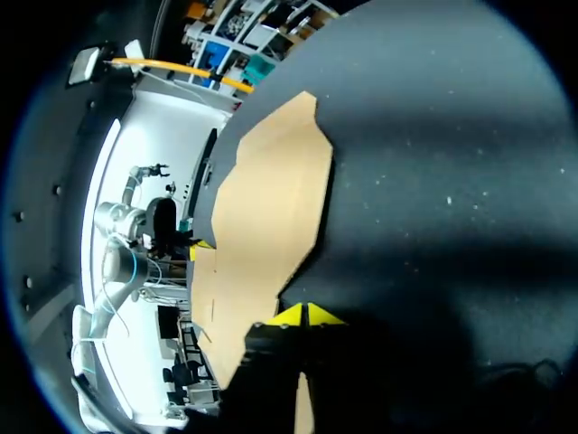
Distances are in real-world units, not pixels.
What distance is there between pixel (266, 280) and pixel (440, 231)? Use a full sentence.
The real-world distance between pixel (266, 280) and pixel (440, 231) is approximately 12.7 centimetres.
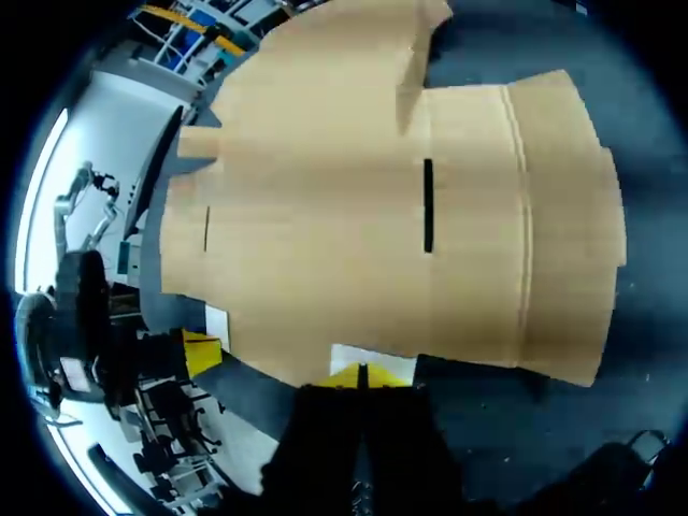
What distance is there between pixel (425, 367) and pixel (254, 324)? Use a full sentence.
The real-world distance between pixel (425, 367) and pixel (254, 324) is approximately 11.4 centimetres.
